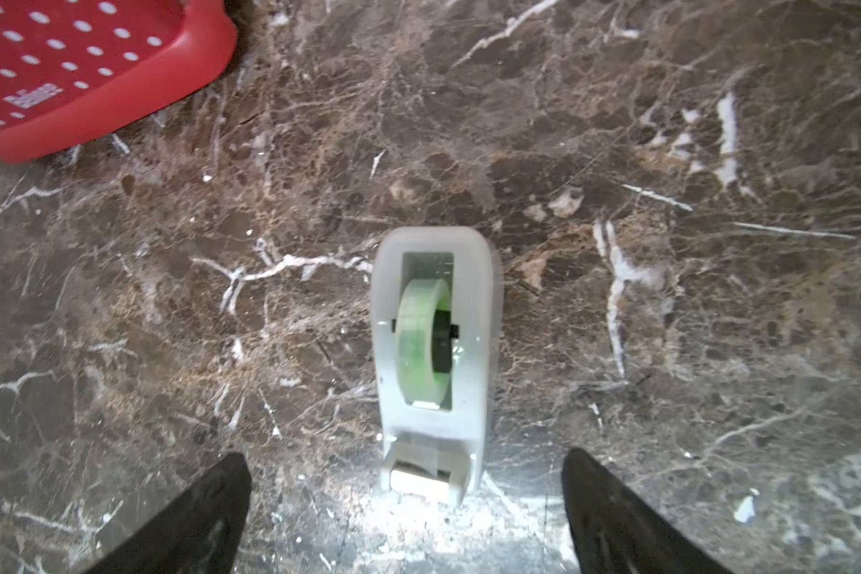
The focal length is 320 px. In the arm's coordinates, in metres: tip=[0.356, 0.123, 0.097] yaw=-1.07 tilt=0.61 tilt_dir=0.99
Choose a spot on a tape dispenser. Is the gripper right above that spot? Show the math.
Tape dispenser: pixel (438, 348)
Going straight down, the gripper lands at: (445, 413)
Error right in the image ≈ 0.001 m
Error up in the image ≈ 0.029 m
Image right, in the arm's axes = (cos(yaw), sin(yaw)) = (cos(-1.07), sin(-1.07)) = (0.480, -0.877)
Image up, in the arm's axes = (-sin(yaw), cos(yaw)) = (0.877, 0.480)
Move = error right × image right + error up × image up = 0.001 × (0.480, -0.877) + 0.029 × (0.877, 0.480) = (0.026, 0.013) m
Target = tip + move = (0.356, 0.123) + (0.026, 0.013) = (0.382, 0.136) m
Length of the move = √(0.026² + 0.013²) = 0.029 m
Lined up (within 0.02 m)? 0.029 ≥ 0.02, so no
